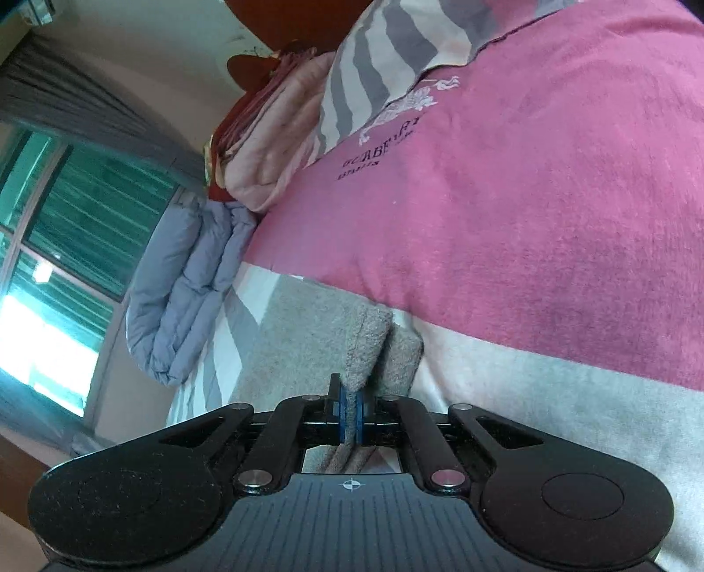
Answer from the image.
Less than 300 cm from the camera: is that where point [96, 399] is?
yes
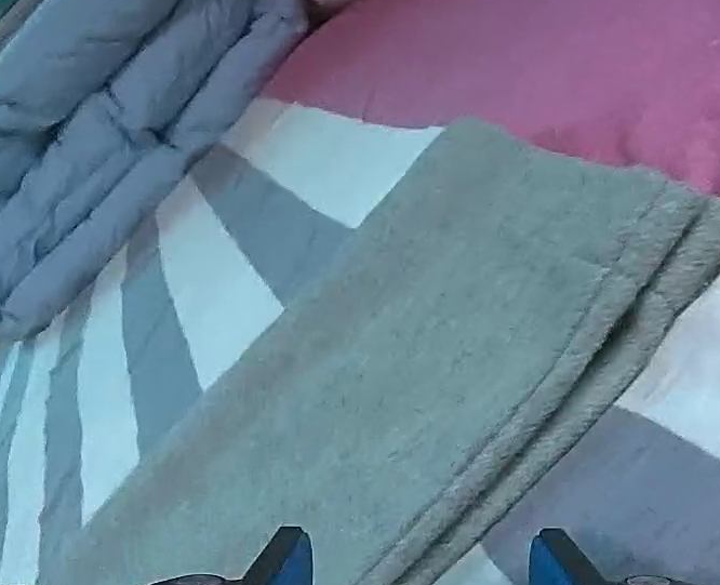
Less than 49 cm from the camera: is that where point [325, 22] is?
no
